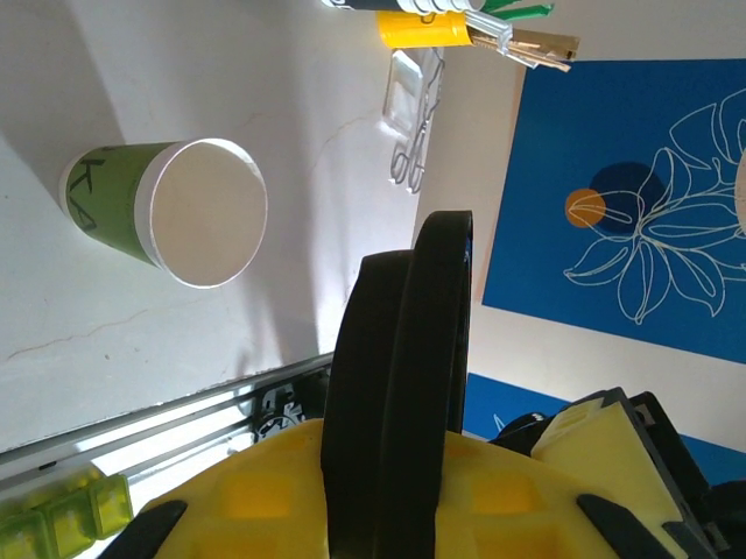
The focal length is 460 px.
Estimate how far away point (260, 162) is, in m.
0.442
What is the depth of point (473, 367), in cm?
82.1
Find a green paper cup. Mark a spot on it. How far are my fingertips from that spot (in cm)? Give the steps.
Where the fingertips would meet: pixel (381, 449), depth ≈ 9.4 cm
Green paper cup: pixel (175, 216), depth ≈ 28.4 cm
Forward = object depth − fingertip depth = 28.4 − 9.4 = 19.0 cm
Right of the fingertips ≈ -12.5 cm
Down from the fingertips ≈ -7.4 cm
Straight-line distance = √(forward² + right² + down²) = √(19.0² + (-12.5)² + (-7.4)²) = 23.9 cm
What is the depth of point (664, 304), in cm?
68.7
